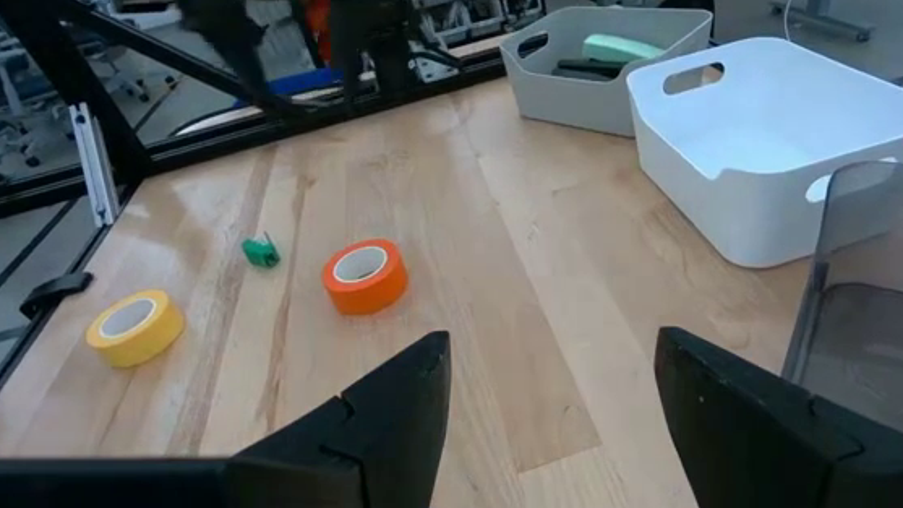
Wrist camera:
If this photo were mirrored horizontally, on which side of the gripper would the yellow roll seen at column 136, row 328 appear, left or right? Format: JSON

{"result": "right"}

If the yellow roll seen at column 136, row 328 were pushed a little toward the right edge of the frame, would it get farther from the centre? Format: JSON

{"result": "no"}

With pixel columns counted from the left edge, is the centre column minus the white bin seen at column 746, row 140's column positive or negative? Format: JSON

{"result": "negative"}

